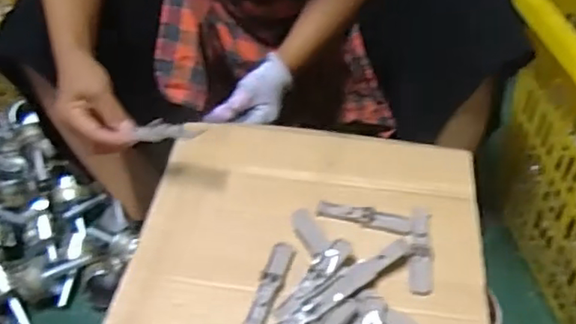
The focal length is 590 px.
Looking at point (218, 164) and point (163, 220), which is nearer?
point (163, 220)

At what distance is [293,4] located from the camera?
2.813 feet

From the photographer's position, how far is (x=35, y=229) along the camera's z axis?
919 millimetres

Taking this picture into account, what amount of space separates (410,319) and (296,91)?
595 mm

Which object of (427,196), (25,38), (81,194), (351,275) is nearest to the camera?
(351,275)

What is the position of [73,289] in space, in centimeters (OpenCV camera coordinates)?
(-32.1, 19.1, 88.3)

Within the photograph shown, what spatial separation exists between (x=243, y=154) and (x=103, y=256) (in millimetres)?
341

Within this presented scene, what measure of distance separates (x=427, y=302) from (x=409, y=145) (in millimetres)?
230

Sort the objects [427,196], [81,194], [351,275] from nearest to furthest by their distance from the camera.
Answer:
[351,275] → [427,196] → [81,194]

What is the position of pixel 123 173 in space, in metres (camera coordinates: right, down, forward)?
(-0.228, 0.016, 0.818)

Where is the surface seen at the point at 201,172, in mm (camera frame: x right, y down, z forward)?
(-98, 11, 668)

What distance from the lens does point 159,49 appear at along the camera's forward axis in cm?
82.7

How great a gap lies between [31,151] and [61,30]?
387 millimetres

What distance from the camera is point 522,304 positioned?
2.926 ft

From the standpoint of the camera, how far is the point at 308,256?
590mm

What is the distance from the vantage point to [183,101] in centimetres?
86.3

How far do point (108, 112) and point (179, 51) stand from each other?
241mm

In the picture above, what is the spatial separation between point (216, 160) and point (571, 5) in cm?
55.8

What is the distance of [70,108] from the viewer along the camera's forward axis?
0.61 m

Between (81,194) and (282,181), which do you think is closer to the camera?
(282,181)

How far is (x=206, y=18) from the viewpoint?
2.840ft

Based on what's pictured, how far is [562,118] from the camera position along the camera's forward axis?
764 mm

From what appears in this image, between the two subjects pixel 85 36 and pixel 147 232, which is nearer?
pixel 147 232
